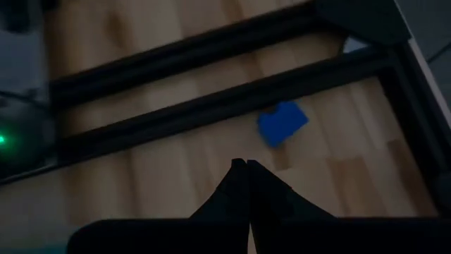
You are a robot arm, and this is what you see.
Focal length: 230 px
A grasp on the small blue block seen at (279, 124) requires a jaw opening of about 0.021 m.
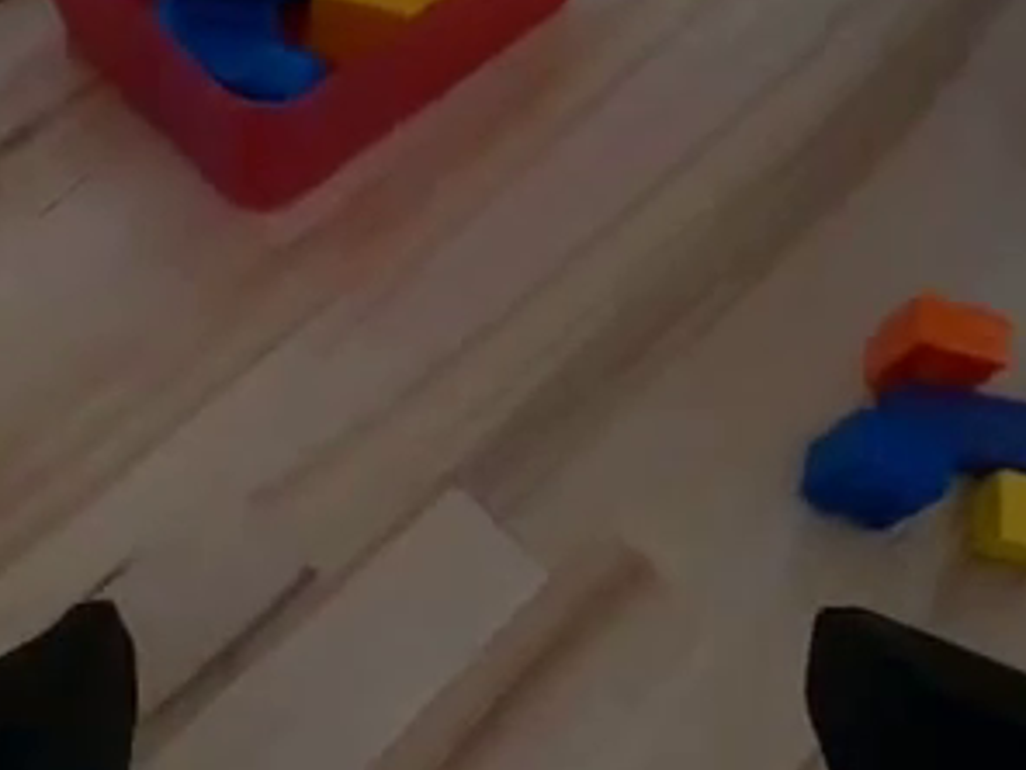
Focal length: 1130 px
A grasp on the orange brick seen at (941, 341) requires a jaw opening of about 0.028 m.
